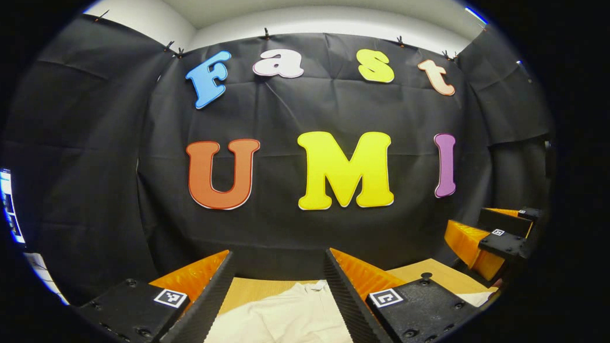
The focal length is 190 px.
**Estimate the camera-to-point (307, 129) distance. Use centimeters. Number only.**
64.8

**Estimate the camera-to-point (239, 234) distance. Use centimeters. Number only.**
60.5

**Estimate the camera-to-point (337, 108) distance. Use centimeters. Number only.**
65.6

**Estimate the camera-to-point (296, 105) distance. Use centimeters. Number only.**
66.6

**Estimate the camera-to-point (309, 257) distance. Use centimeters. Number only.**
59.1

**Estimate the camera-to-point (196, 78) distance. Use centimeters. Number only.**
65.9

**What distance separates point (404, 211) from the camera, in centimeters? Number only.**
59.7

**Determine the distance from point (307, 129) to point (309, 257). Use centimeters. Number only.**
51.2

